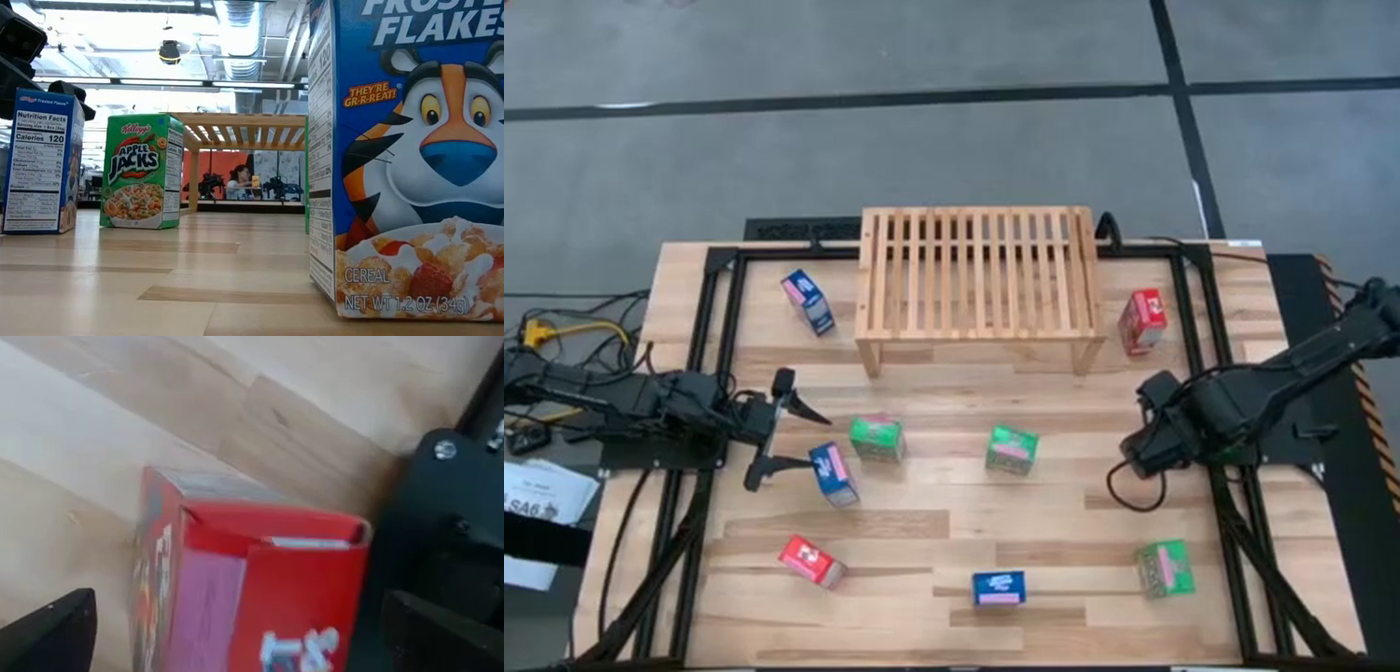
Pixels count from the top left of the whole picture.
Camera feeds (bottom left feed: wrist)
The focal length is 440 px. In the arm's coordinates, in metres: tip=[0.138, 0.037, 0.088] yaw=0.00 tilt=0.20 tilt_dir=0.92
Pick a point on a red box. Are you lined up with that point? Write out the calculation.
Red box: pixel (251, 625)
Going straight down, the gripper lands at: (241, 606)
Error right in the picture ≈ -0.003 m
Error up in the picture ≈ 0.004 m
Picture right, in the arm's axes = (cos(yaw), sin(yaw)) = (cos(0.00), sin(0.00)) = (1.000, 0.000)
Picture up, in the arm's axes = (-sin(yaw), cos(yaw)) = (0.000, 1.000)
Move = error right × picture right + error up × picture up = -0.003 × (1.000, 0.000) + 0.004 × (0.000, 1.000) = (-0.003, 0.004) m
Target = tip + move = (0.138, 0.037) + (-0.003, 0.004) = (0.135, 0.041) m
Length of the move = √((-0.003)² + 0.004²) = 0.005 m
Lined up (within 0.02 m)? 0.005 < 0.02, so yes
